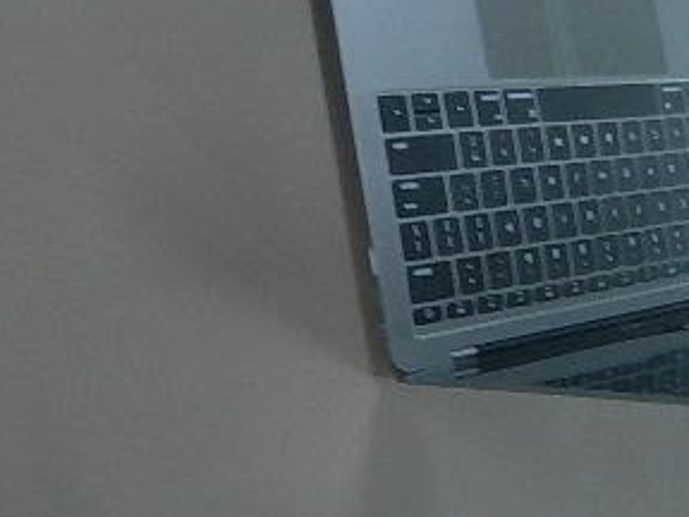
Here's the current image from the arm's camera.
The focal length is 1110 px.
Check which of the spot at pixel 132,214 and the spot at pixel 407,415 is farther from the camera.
The spot at pixel 407,415
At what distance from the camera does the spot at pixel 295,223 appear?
Approx. 0.453 m
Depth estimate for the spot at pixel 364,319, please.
Approx. 0.469 m
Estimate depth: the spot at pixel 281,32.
Approx. 0.462 m
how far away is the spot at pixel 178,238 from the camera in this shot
Approx. 0.417 m
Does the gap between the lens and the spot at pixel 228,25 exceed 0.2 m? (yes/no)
Yes
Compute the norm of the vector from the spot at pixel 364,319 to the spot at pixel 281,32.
Approx. 0.124 m
